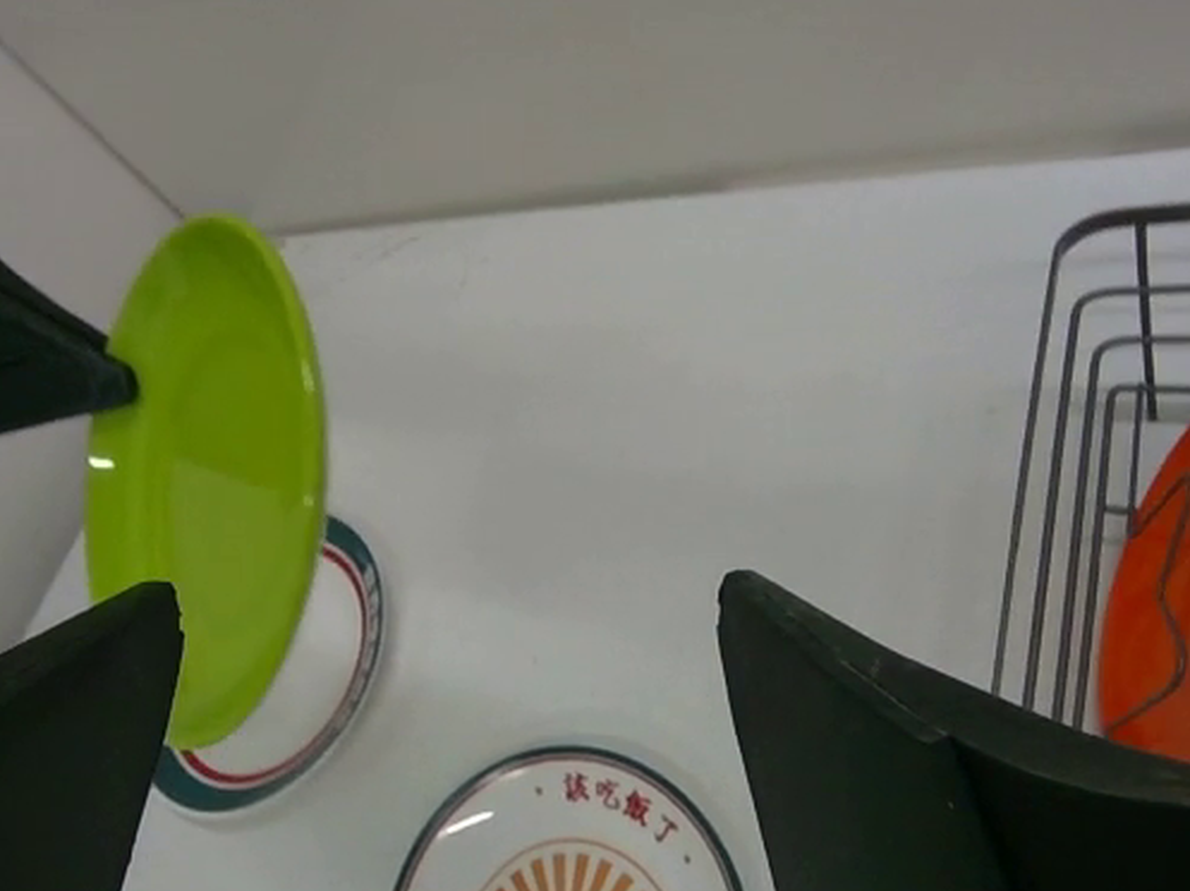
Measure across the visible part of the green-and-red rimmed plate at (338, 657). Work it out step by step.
Real size ≈ 17.5 cm
Edge pixels: (205, 816), (377, 571)
Size in the image = √((377 − 205)² + (816 − 571)²) = 299 px
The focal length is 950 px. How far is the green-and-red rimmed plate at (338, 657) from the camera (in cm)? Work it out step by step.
Depth = focal length × real size / size in the image = 950 × 17.5 / 299 = 55.6 cm
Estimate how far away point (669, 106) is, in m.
0.585
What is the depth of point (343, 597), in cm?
59.2
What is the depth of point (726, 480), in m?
0.509
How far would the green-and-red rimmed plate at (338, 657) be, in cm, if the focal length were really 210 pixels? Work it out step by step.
Depth = focal length × real size / size in the image = 210 × 17.5 / 299 = 12.3 cm
